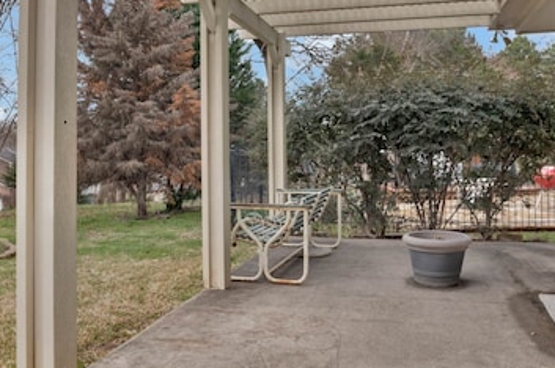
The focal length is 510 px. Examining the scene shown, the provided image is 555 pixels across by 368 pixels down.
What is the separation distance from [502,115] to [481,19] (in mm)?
1385

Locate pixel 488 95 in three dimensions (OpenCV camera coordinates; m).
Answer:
(2.80, -1.18, 6.62)

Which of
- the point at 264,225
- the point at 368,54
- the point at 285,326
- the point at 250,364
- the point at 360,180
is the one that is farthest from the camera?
the point at 368,54

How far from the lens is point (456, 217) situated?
23.7 feet

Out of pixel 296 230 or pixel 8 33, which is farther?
pixel 8 33

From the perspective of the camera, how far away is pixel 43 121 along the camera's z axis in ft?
7.65

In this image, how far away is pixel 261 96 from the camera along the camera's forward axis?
11.4 meters

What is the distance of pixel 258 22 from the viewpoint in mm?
5641

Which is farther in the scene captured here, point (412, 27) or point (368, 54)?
point (368, 54)

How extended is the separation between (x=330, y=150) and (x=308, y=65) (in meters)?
6.38

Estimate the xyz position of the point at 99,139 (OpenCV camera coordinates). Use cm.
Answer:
(-333, -87, 984)

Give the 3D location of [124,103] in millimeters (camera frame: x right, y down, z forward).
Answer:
(-2888, -1562, 9884)

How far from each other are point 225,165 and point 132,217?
6429mm

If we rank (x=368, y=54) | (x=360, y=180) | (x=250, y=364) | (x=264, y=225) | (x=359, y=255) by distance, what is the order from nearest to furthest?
(x=250, y=364)
(x=264, y=225)
(x=359, y=255)
(x=360, y=180)
(x=368, y=54)

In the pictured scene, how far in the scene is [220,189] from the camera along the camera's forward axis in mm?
4418

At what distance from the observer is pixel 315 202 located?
5.42 meters

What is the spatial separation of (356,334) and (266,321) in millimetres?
633

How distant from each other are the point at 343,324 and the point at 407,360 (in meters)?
0.68

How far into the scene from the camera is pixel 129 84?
10173 mm

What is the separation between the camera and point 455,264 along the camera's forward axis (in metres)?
4.30

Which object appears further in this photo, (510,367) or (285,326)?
(285,326)

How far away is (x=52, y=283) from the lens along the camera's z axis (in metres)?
2.37

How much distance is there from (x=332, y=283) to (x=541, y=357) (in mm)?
1994
